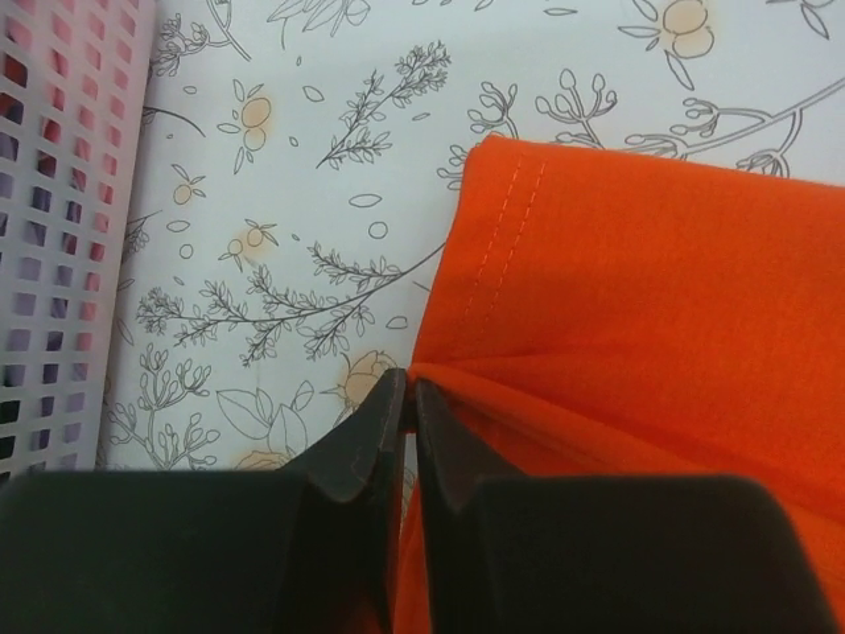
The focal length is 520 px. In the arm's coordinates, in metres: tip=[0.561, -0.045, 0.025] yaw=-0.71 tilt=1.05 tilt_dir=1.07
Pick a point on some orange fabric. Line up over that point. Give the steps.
Orange fabric: at (635, 316)
Where the gripper would land: (414, 384)
Offset right in the picture ≈ 0.061 m
Offset up in the picture ≈ 0.017 m
Picture right, in the arm's axes = (cos(yaw), sin(yaw)) = (cos(-0.71), sin(-0.71)) = (0.758, -0.652)
Picture up, in the arm's axes = (-sin(yaw), cos(yaw)) = (0.652, 0.758)
Move = offset right × picture right + offset up × picture up = 0.061 × (0.758, -0.652) + 0.017 × (0.652, 0.758) = (0.057, -0.027) m
Target = tip + move = (0.561, -0.045) + (0.057, -0.027) = (0.618, -0.072) m
Distance to move = √(0.057² + (-0.027)²) = 0.063 m
Lined up to begin with (within 0.02 m)? 0.063 ≥ 0.02, so no
